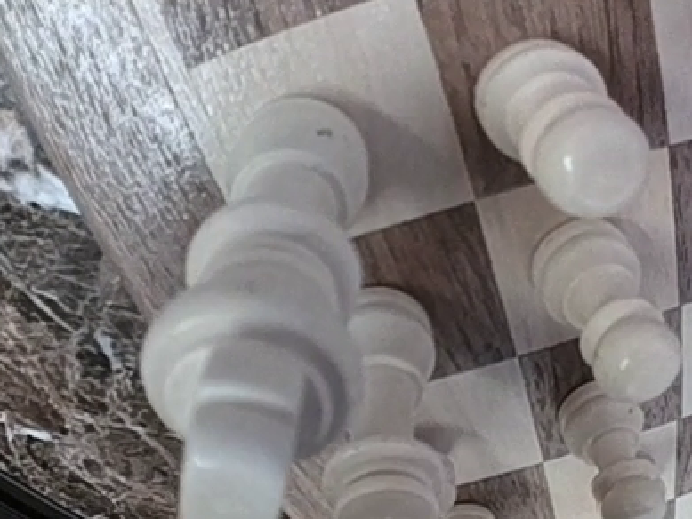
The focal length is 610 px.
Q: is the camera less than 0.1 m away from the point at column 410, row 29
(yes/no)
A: Yes
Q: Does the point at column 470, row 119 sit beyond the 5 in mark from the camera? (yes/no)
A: No
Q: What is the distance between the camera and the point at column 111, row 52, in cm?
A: 7 cm
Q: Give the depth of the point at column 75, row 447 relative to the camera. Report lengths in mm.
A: 149 mm
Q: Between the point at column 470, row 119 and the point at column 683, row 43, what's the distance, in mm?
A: 32 mm
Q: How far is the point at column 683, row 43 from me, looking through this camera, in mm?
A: 70 mm
